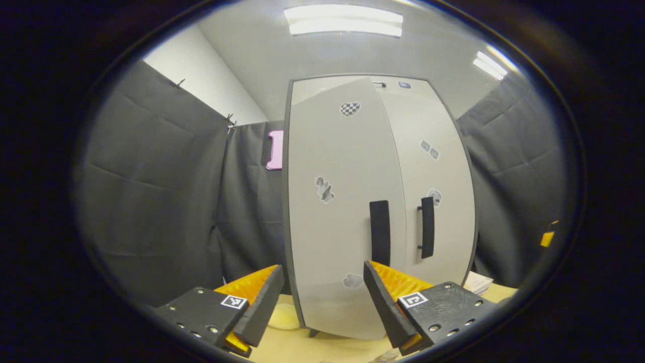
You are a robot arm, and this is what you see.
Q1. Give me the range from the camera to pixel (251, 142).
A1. About 105 cm from the camera.

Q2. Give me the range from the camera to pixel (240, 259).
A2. About 79 cm from the camera.

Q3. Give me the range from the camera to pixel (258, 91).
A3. About 215 cm from the camera.

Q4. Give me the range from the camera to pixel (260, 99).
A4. About 237 cm from the camera.

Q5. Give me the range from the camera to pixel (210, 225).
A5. About 78 cm from the camera.

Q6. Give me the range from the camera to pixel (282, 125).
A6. About 111 cm from the camera.

